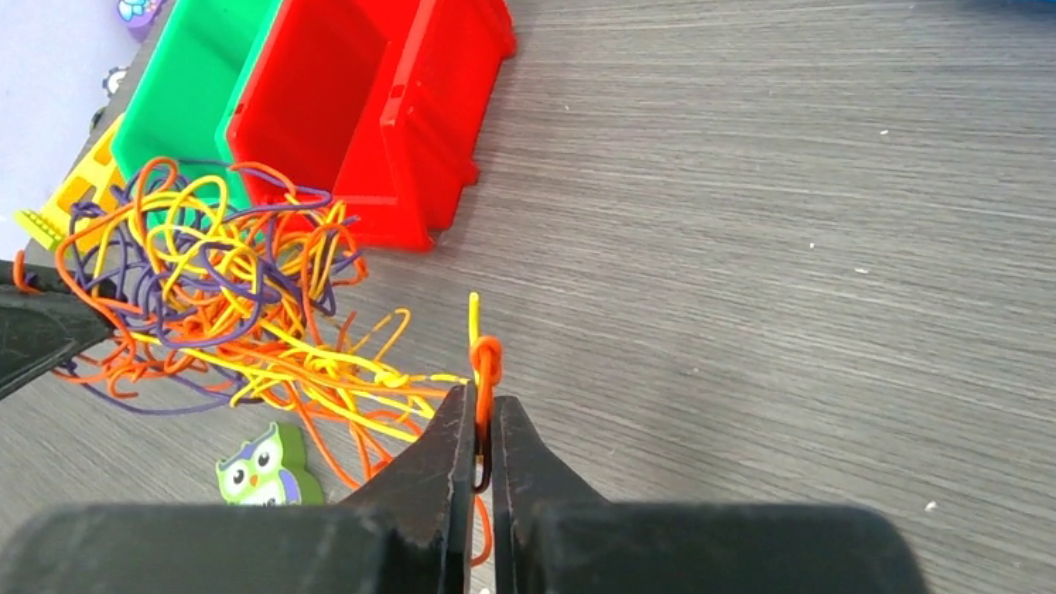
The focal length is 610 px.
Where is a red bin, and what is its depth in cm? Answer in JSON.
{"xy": [358, 116], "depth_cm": 40.7}
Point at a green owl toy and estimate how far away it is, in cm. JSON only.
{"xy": [266, 477], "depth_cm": 32.1}
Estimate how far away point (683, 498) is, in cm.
24.3
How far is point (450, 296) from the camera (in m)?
0.33
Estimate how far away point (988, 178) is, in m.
0.23
